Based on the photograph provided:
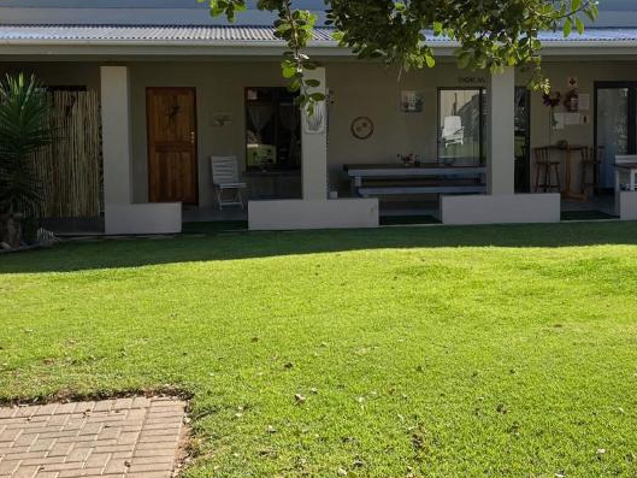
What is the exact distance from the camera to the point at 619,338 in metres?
6.88

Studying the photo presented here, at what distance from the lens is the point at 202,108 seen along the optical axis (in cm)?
1683

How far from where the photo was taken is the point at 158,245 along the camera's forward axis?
12.7 meters

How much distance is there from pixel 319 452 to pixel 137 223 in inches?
373

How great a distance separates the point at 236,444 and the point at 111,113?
31.3ft

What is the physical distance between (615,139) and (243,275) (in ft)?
34.1

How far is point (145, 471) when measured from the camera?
4943mm

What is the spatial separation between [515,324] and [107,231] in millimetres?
8021

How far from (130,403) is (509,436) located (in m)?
2.44

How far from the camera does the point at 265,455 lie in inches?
192

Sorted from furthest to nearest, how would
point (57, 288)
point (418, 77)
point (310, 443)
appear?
point (418, 77), point (57, 288), point (310, 443)

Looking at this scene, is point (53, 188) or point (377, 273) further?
point (53, 188)

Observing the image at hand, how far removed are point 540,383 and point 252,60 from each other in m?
9.87

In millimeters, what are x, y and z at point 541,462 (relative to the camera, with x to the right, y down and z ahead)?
(1149, 1150, 4656)

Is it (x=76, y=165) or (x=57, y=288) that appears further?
(x=76, y=165)

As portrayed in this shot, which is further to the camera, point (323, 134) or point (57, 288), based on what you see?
point (323, 134)

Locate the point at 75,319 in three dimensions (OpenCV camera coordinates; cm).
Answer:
(-208, 68, 809)

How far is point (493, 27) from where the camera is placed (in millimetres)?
3457

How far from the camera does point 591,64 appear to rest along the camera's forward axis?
55.9ft

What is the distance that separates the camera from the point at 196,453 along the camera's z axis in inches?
199

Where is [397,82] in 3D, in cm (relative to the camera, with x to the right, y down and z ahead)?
(146, -289, 1641)

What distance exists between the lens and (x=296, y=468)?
4675mm

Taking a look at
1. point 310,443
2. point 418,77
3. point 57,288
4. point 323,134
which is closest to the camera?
point 310,443
